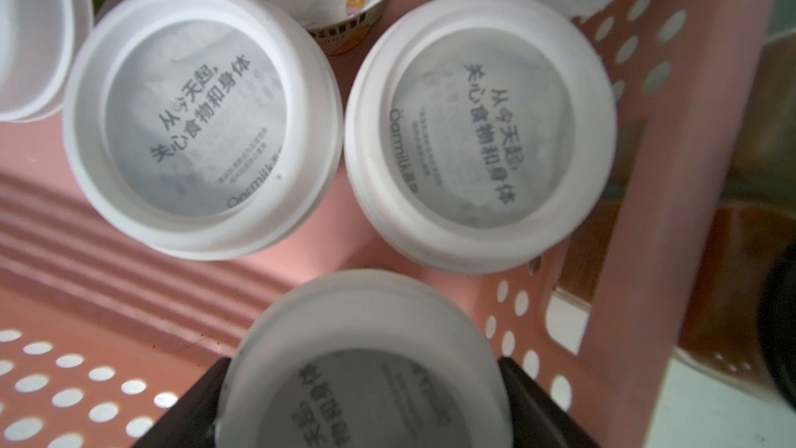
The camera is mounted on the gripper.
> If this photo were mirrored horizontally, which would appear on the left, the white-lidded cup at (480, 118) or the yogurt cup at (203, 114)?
The white-lidded cup
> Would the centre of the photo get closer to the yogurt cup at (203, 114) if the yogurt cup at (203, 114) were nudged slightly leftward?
No
